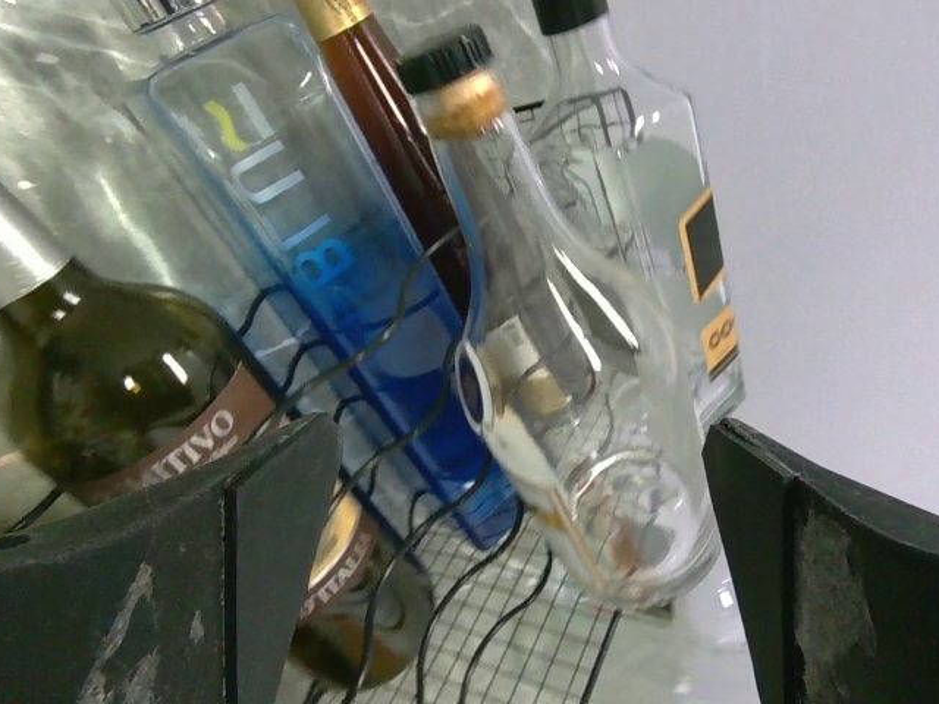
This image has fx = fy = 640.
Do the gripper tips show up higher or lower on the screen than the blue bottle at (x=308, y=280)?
Lower.

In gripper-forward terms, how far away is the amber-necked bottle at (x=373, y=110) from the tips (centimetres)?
20.4

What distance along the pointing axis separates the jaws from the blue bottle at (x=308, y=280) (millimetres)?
131

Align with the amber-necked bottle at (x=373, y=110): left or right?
left

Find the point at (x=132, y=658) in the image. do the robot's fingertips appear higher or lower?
Higher.

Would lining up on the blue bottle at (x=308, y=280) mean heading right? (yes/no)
No.

